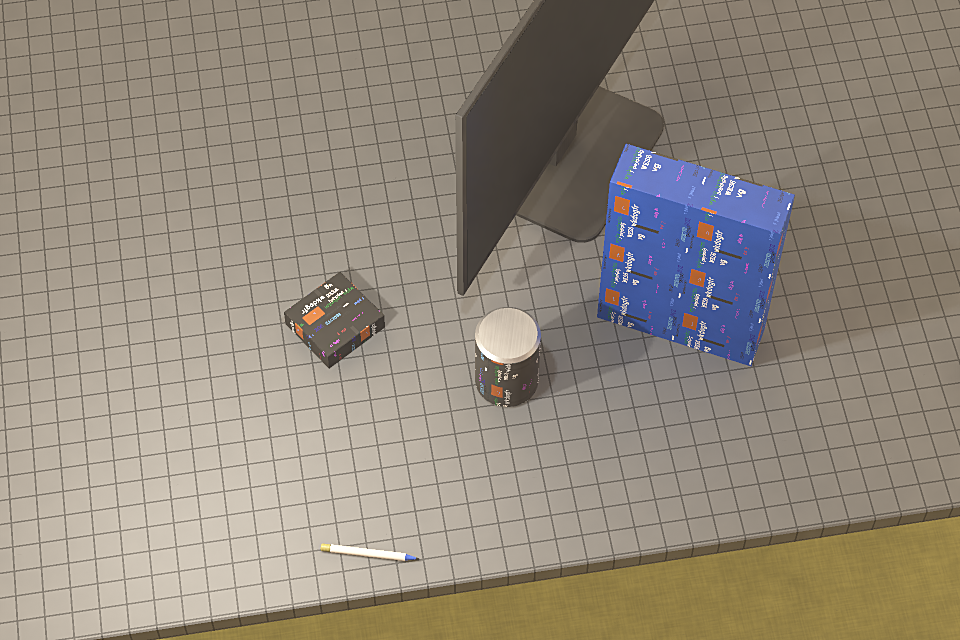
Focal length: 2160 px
i need the depth for the can at (507,356)
In m, please. Number only.

2.4

Report the depth value at the pen at (366,552). In m, please. Number only.

2.4

What is the true 3D distance from the spot at pixel (633,310) to the spot at pixel (485,259)? In m, please. Number only.

0.2

Depth of the box at (691,253) from the viewer? In m, please. Number only.

2.4

